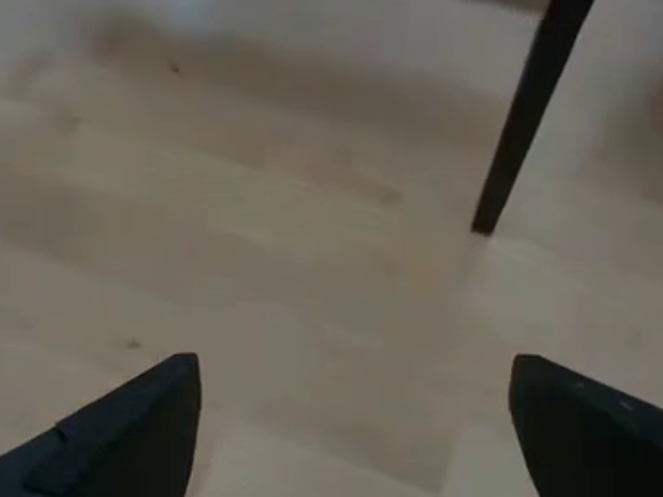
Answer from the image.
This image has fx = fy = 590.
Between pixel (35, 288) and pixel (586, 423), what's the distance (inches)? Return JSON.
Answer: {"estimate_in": 11.5}
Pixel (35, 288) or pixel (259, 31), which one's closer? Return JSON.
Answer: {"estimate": "pixel (35, 288)"}
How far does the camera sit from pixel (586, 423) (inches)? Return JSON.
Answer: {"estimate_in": 3.2}
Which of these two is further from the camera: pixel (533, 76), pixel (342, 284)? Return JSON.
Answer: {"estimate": "pixel (342, 284)"}
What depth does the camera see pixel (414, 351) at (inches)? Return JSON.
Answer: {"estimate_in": 11.0}
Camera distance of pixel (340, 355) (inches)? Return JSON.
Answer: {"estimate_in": 11.0}
